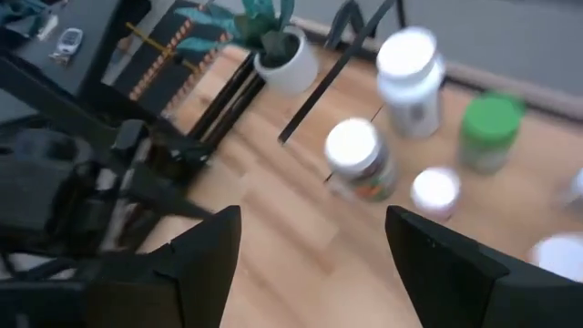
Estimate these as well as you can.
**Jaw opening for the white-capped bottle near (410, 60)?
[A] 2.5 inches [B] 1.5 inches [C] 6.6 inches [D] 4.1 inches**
[A]

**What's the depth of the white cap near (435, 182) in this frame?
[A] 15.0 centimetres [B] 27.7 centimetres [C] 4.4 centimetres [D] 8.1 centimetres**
[B]

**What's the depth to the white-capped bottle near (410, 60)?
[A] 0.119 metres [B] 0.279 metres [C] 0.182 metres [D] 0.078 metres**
[B]

